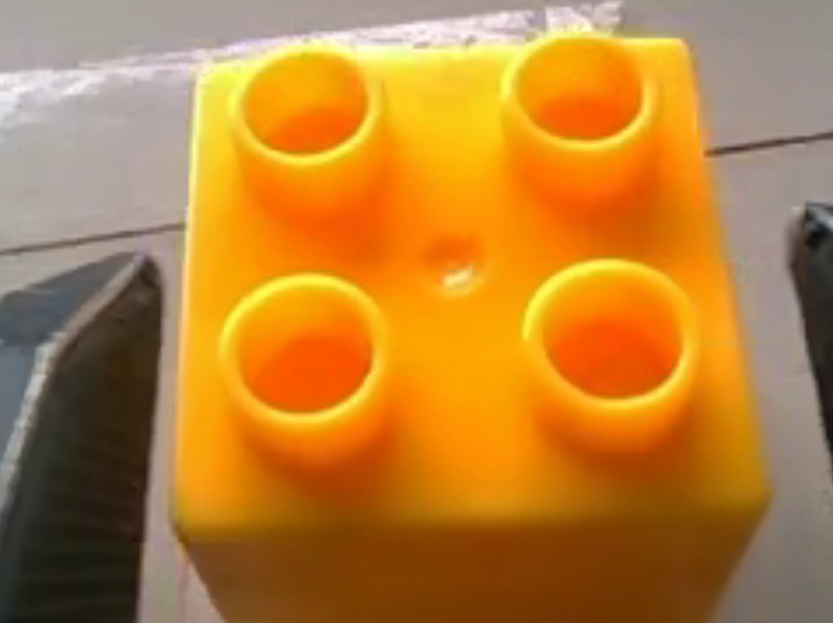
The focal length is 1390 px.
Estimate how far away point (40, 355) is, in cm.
8.7
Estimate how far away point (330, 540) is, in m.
0.079
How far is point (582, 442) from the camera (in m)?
0.077
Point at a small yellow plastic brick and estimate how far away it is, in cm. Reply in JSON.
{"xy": [470, 449], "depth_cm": 8.0}
